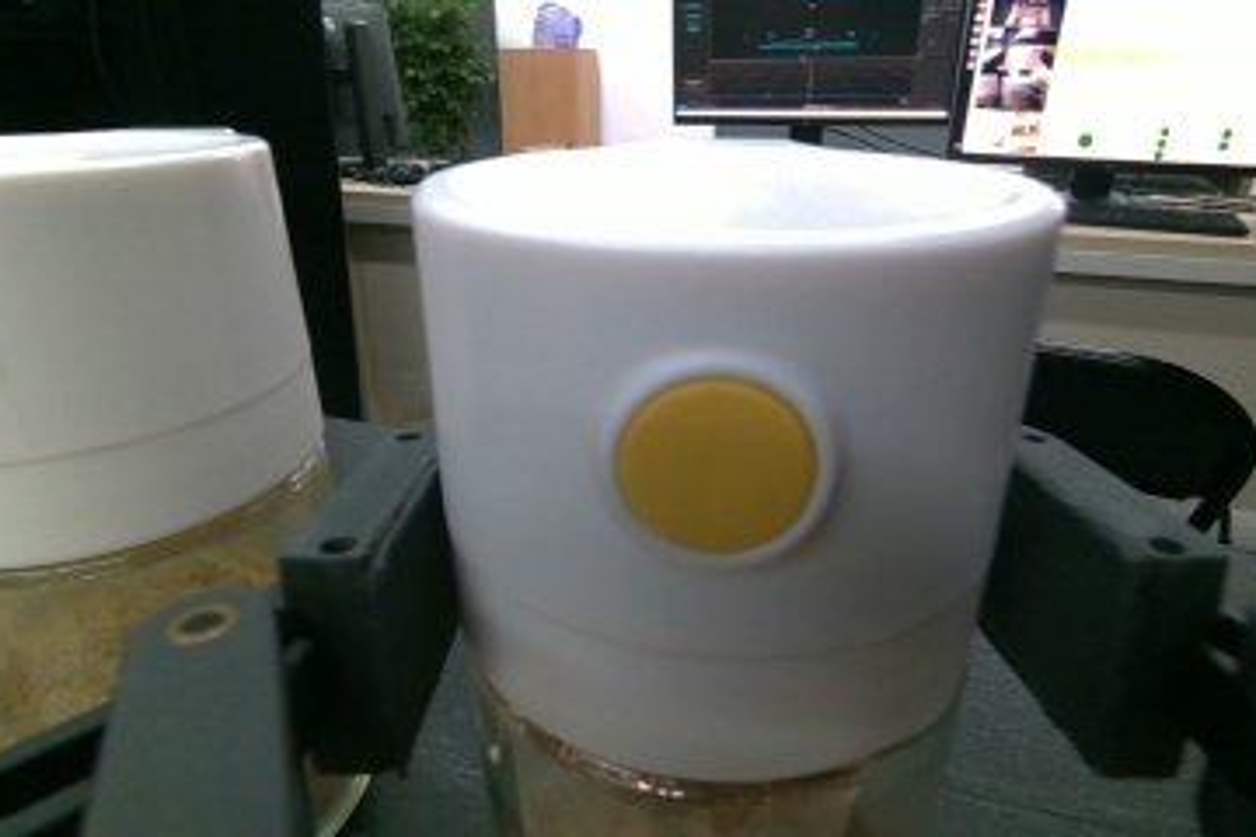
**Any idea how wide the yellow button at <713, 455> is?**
1.4 centimetres

